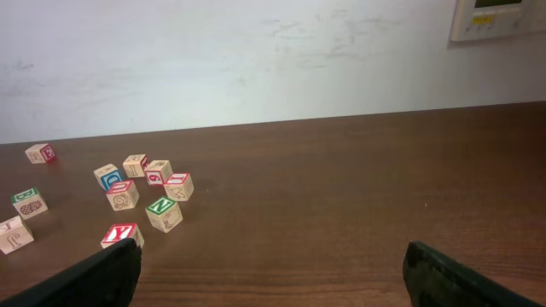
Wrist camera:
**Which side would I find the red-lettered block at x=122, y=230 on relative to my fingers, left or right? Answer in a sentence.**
In the photo, the red-lettered block at x=122, y=230 is found to the left of the gripper.

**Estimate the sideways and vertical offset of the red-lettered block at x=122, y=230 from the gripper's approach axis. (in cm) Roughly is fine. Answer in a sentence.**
The in-plane displacement from the gripper axis to the red-lettered block at x=122, y=230 amounts to 17 centimeters to the left and 14 centimeters down.

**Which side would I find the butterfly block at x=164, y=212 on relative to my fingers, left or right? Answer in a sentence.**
In the photo, the butterfly block at x=164, y=212 is found to the left of the gripper.

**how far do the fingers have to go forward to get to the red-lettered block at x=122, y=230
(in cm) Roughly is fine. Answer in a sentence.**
The along-axis distance from the fingertips to the red-lettered block at x=122, y=230 works out to 18 centimeters.

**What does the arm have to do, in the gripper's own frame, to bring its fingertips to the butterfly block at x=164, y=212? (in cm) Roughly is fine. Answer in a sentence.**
Measured from the fingertips in the gripper's own frame, the butterfly block at x=164, y=212 lies 13 centimeters to the left, 14 centimeters down and 21 centimeters forward.

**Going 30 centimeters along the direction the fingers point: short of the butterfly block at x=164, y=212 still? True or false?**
false

